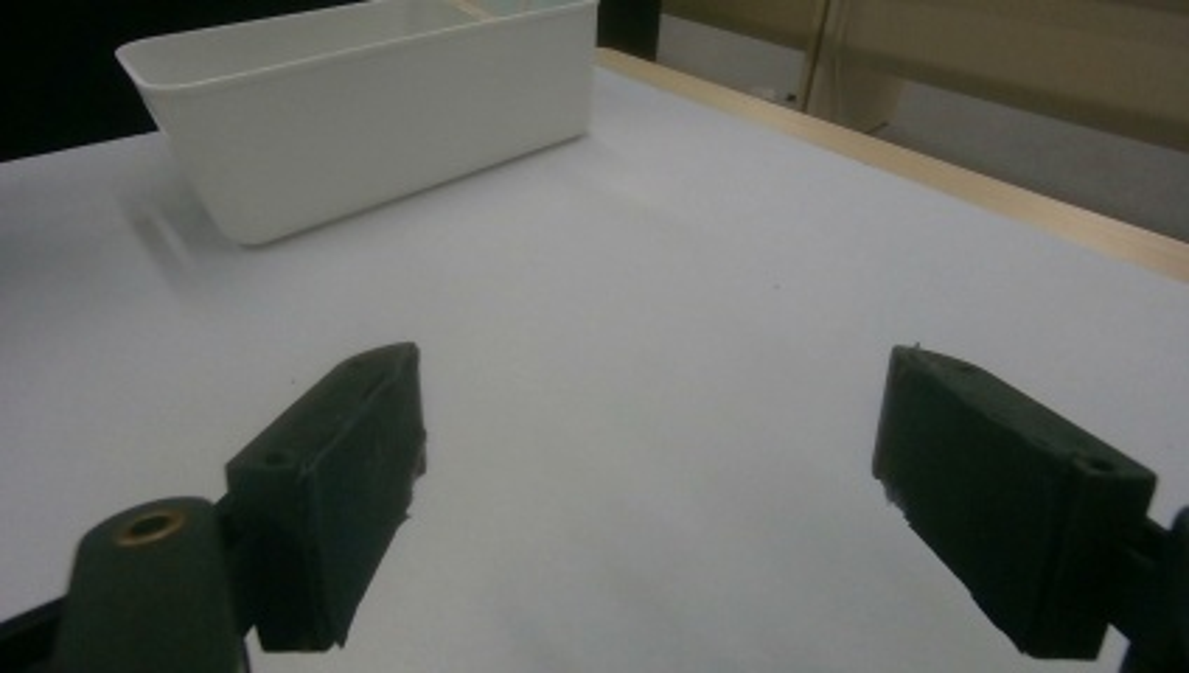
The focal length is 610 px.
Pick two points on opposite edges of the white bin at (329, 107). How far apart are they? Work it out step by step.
Real size ≈ 25.6 cm
Edge pixels: (173, 145), (590, 77)
Size in pixels = √((590 − 173)² + (145 − 77)²) = 423 px
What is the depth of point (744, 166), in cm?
42.5
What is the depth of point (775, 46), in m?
1.93
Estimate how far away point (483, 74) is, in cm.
37.6
